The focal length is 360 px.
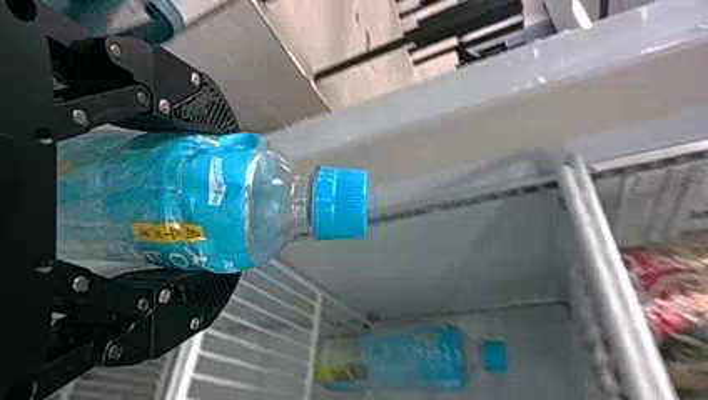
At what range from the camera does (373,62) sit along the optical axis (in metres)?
1.732

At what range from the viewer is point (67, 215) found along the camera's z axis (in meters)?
0.146

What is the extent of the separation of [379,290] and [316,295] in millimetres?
81

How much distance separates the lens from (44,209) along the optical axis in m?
0.083

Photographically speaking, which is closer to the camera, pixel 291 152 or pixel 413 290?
pixel 291 152

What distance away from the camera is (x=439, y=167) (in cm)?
25.6

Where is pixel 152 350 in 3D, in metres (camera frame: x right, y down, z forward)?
(-0.070, 0.052, 0.122)

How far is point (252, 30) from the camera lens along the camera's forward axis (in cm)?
96.9

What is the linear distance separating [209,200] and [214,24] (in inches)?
39.62

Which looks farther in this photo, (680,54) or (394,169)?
(394,169)

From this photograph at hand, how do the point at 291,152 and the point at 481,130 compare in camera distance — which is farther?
the point at 291,152

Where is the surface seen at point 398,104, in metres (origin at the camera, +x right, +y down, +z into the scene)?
(0.025, -0.062, 0.239)

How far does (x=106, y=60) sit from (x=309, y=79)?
104.7cm

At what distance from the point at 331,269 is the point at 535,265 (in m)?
0.220

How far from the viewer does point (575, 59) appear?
195mm

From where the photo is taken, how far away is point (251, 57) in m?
1.035

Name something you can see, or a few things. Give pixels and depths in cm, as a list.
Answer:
- held btl (157,199): 13.6 cm

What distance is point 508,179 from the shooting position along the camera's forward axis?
262 millimetres
